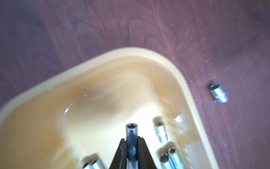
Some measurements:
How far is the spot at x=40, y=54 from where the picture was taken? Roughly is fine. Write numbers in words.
one hundred twenty-seven millimetres
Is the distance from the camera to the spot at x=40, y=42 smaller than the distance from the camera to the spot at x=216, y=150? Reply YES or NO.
YES
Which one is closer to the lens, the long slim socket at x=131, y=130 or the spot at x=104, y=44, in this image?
the long slim socket at x=131, y=130
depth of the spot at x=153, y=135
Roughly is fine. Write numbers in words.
one hundred forty-four millimetres
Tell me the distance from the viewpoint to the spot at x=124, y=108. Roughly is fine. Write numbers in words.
one hundred thirty-seven millimetres
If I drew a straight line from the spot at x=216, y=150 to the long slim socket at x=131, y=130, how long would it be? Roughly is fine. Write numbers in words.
one hundred seventy-two millimetres
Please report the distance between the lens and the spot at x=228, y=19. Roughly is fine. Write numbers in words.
one hundred forty-one millimetres
